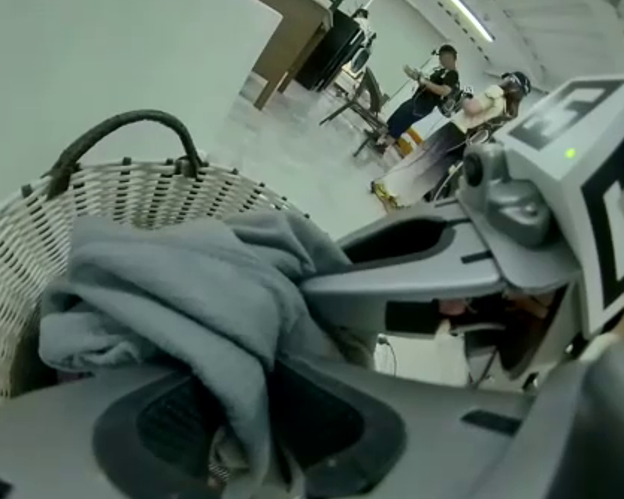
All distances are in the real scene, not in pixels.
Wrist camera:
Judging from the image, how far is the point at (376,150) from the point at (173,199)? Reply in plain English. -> I'd say 289.4cm.
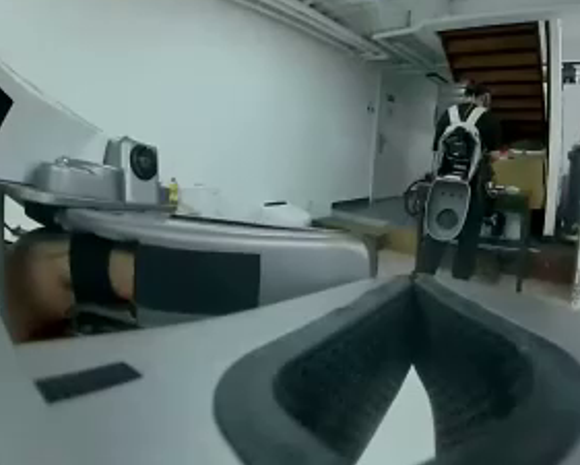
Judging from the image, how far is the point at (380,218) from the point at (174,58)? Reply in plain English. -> I'd say 279.2cm.
